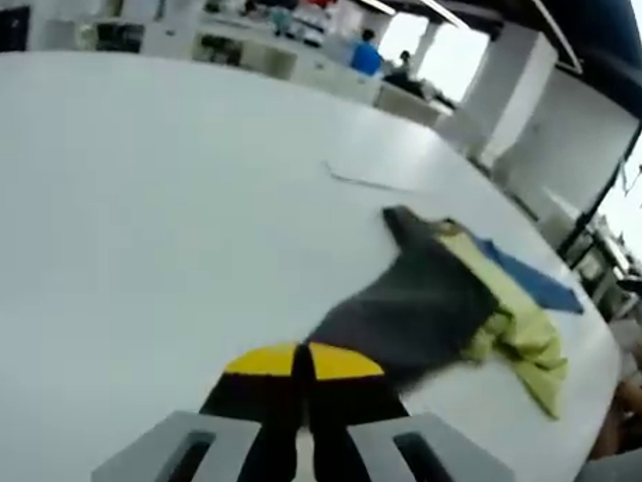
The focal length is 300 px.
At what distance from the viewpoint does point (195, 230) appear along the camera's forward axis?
0.274 meters

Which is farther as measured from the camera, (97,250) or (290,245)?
(290,245)

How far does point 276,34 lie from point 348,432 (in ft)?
19.830

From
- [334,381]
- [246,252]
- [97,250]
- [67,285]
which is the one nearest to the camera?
[334,381]

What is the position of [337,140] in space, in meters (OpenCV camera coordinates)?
(0.037, -0.220, 0.629)

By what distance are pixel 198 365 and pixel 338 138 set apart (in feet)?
1.894

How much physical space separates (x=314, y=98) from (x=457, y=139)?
7.273 feet

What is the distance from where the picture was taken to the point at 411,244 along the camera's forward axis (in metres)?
0.369

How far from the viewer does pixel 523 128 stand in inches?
134.95

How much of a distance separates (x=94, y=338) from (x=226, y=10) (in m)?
6.116

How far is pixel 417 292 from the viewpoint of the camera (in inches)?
11.47

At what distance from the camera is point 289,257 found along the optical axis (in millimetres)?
298

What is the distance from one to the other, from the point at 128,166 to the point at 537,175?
4.790 meters

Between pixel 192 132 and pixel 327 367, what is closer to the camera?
pixel 327 367

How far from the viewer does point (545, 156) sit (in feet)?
10.974

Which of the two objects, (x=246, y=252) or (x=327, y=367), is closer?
(x=327, y=367)

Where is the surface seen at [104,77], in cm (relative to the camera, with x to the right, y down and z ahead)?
(-52.4, -39.0, 49.7)

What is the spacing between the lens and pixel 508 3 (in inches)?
97.97

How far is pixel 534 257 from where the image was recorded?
1.941 feet

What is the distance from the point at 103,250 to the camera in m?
0.208

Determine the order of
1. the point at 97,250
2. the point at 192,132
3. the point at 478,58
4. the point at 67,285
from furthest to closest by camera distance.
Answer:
1. the point at 478,58
2. the point at 192,132
3. the point at 97,250
4. the point at 67,285

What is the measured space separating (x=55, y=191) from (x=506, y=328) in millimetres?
523

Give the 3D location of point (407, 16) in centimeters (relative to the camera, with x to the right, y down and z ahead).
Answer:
(198.1, -478.3, 487.8)
